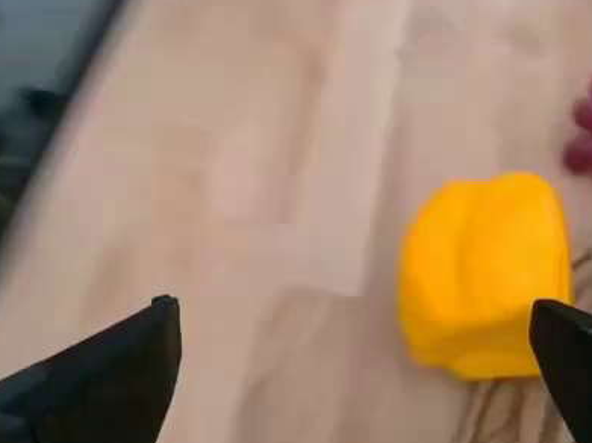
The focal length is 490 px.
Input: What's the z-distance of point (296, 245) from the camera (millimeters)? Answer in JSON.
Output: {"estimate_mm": 264}
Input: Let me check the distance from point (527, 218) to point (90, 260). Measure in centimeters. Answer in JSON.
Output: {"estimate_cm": 22.0}
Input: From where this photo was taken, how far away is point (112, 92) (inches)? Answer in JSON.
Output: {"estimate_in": 12.9}
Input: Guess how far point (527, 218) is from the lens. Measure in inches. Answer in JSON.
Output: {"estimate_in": 7.3}
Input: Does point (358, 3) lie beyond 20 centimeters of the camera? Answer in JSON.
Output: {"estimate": true}
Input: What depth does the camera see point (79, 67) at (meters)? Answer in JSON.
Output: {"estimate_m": 0.341}
